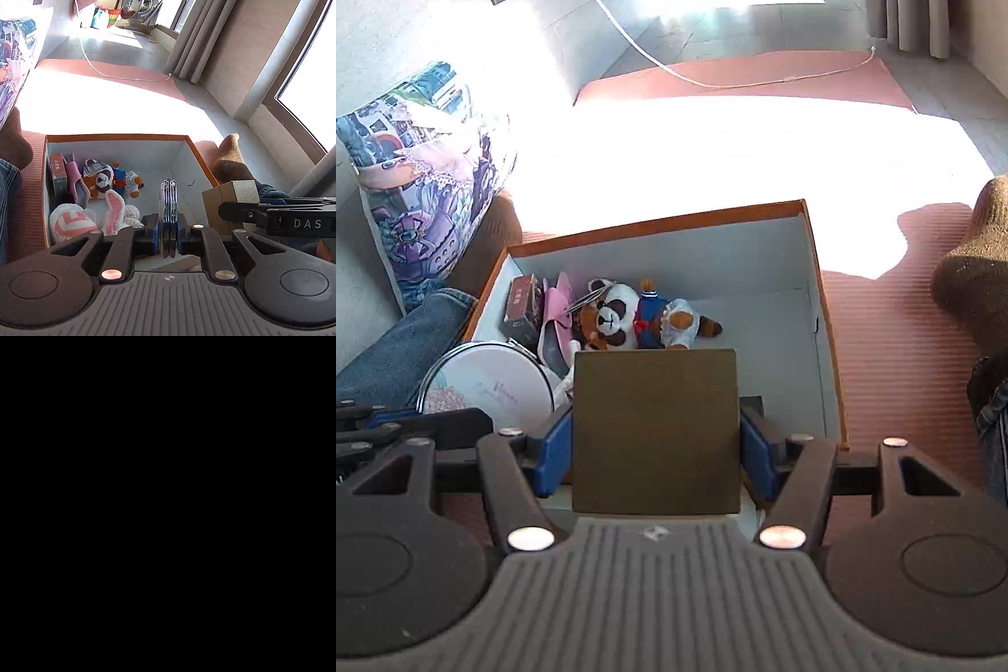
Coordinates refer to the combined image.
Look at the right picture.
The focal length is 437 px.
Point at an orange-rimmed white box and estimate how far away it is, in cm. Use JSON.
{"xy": [829, 329], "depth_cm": 26.8}
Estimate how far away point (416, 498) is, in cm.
6.5
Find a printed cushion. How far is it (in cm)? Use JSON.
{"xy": [426, 157], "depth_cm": 38.5}
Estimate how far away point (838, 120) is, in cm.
60.9
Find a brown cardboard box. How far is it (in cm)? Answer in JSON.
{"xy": [657, 426], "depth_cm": 12.1}
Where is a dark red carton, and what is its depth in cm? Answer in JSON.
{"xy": [523, 303], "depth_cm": 40.1}
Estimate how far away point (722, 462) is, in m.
0.118
